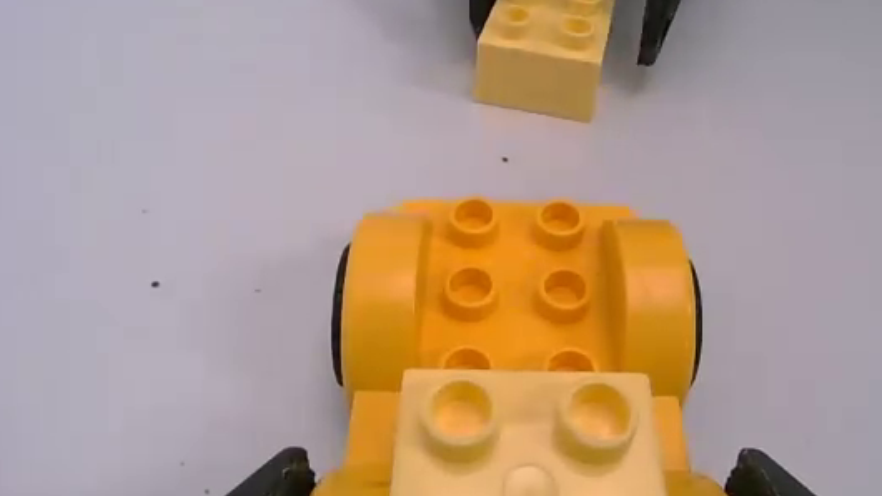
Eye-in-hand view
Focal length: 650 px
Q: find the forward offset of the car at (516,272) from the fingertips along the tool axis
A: 3 cm.
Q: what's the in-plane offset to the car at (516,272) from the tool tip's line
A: Right by 0 cm; up by 2 cm.
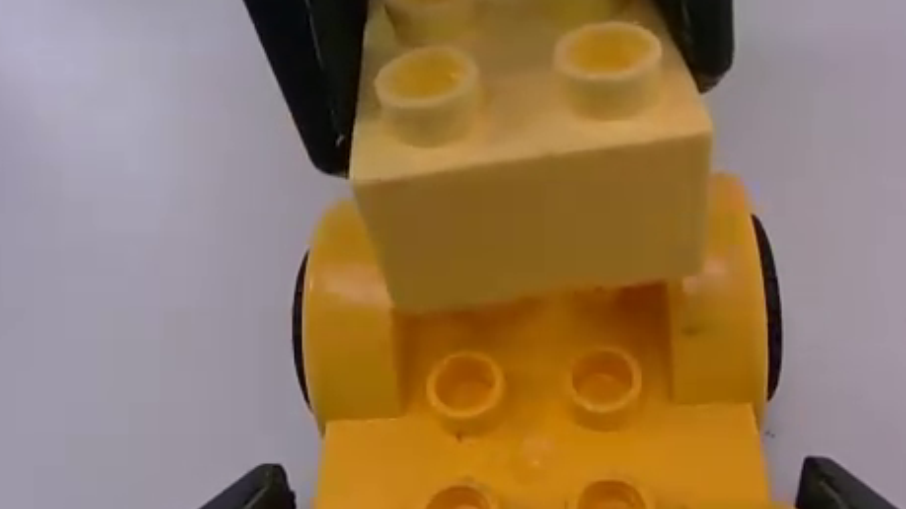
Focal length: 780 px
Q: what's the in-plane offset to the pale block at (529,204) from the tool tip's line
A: Left by 0 cm; up by 4 cm.
